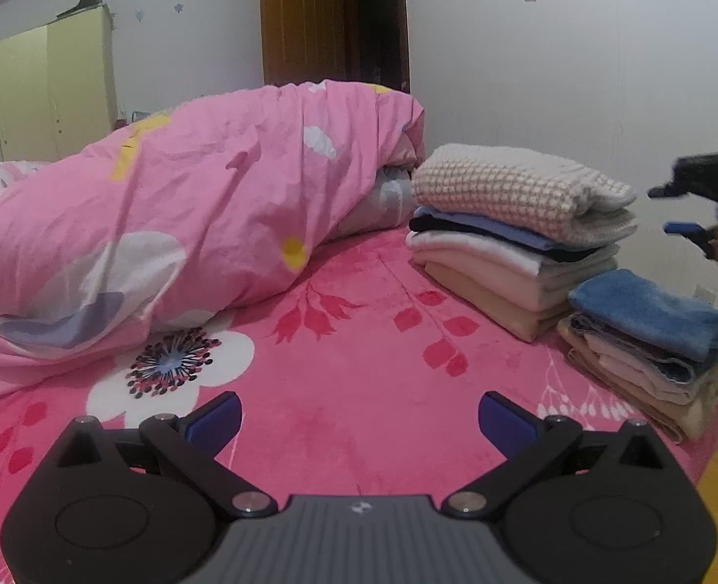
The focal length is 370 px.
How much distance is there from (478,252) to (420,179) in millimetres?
154

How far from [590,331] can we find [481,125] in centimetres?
147.3

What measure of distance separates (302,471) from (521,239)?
34.0cm

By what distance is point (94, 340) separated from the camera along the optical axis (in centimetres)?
38.2

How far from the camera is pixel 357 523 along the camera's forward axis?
55 mm

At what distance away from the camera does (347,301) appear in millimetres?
552

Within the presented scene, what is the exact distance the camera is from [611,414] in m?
0.303

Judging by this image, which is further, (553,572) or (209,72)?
(209,72)

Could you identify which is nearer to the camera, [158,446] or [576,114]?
[158,446]

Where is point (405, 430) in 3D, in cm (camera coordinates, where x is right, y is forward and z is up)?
(4.4, 32.7, -13.1)

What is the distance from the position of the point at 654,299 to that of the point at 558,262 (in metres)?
0.137

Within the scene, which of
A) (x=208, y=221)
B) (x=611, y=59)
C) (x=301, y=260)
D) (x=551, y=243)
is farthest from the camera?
(x=611, y=59)

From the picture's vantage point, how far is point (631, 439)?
0.074 metres

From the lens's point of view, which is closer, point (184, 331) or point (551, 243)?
point (551, 243)

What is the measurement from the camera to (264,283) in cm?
51.7

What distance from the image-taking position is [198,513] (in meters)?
0.053

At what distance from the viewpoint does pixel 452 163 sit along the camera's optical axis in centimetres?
48.2

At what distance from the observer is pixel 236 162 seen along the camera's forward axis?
0.519 metres

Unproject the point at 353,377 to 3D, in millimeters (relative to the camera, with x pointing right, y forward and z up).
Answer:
(-7, 402, -96)

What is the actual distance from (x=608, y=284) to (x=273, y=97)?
2.276 feet

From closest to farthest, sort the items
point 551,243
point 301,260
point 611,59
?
point 551,243 < point 301,260 < point 611,59

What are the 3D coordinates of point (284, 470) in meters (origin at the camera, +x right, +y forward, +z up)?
(-0.066, 0.291, -0.157)

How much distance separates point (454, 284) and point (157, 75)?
2464 millimetres
